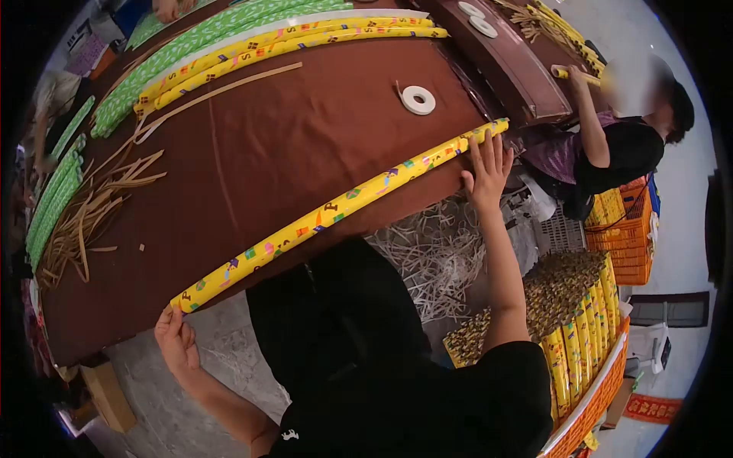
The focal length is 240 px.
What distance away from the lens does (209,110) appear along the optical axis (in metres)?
0.323

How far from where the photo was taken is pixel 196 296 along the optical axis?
0.875 ft

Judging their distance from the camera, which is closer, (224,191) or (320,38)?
(224,191)

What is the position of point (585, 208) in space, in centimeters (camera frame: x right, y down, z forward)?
(92.3, -9.1, 65.3)

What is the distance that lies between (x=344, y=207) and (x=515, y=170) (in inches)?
33.33

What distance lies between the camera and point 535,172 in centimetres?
73.1

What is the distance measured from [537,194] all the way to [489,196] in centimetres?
57.8

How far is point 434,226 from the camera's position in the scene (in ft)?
3.902

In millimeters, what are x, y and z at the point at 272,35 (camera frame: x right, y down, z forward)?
(-185, -383, 315)

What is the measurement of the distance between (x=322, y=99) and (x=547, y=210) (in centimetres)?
90.7

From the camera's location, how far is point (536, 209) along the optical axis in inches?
29.27

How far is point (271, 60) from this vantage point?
35.9 centimetres

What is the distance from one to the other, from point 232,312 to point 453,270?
1135 millimetres

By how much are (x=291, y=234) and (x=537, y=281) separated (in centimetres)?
85.1

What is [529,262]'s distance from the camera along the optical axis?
1.268 m

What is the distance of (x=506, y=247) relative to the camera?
14.68 inches

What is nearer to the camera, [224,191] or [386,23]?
[224,191]

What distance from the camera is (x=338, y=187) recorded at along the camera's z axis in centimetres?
34.9

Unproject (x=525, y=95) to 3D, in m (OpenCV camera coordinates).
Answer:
(0.347, -0.291, 0.358)

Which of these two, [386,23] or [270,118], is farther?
[386,23]

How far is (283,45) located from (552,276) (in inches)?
41.08
